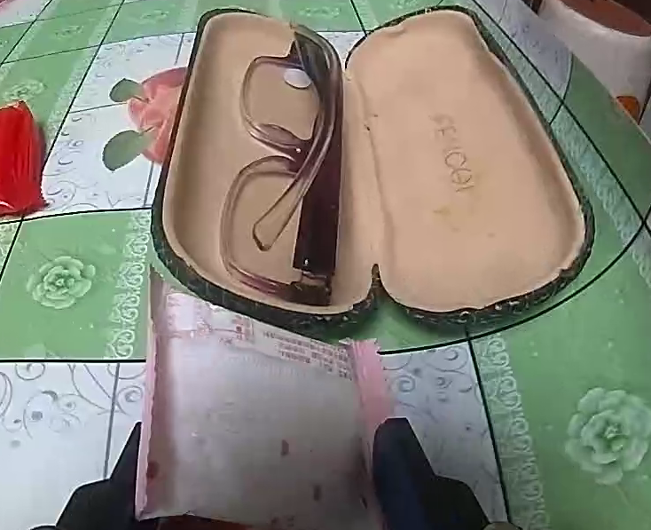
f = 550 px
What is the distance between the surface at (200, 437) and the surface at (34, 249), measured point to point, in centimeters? Approximately 10.8cm.
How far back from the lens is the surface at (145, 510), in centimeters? Approximately 8.1cm.
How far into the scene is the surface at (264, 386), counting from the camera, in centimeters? Approximately 10.5cm.
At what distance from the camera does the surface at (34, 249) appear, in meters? Approximately 0.162m.
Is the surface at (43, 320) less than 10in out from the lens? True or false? True.
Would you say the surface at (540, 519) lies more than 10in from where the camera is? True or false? False.
